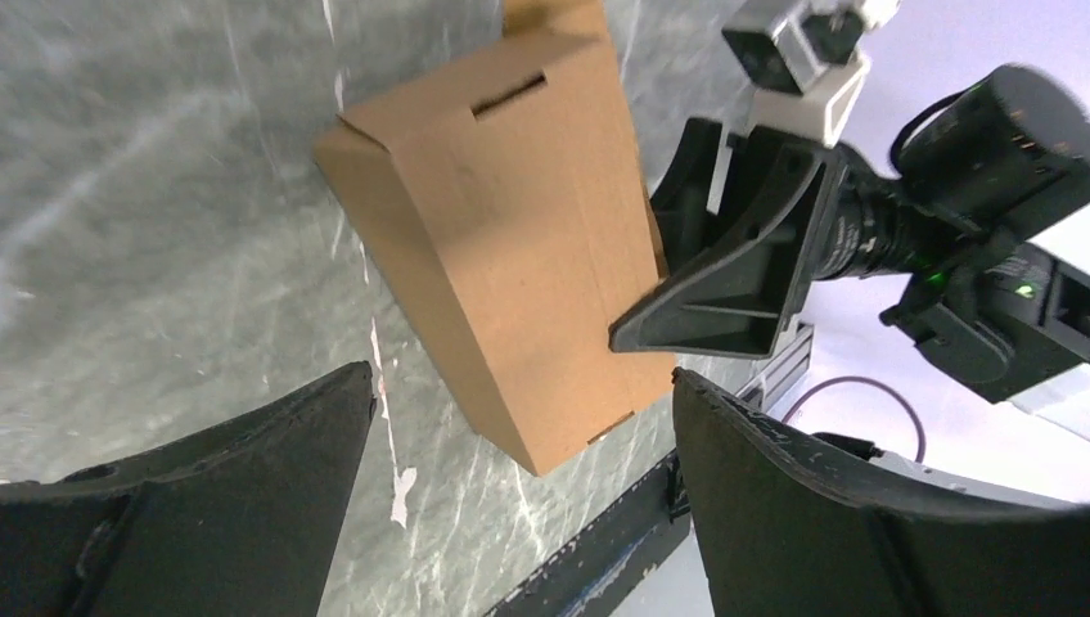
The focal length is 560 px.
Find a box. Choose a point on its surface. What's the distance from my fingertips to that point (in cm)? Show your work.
Where the fingertips would meet: pixel (520, 377), depth ~ 14.9 cm
Box: pixel (478, 166), depth ~ 19.1 cm
Ahead = object depth - fingertip depth = 19.1 - 14.9 = 4.2 cm
Right of the fingertips ~ -1.6 cm
Down from the fingertips ~ -6.7 cm
Straight-line distance = sqrt(ahead**2 + right**2 + down**2) = sqrt(4.2**2 + (-1.6)**2 + (-6.7)**2) = 8.1 cm
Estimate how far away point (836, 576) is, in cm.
6.6
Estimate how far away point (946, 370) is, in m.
0.30
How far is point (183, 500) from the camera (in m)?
0.07
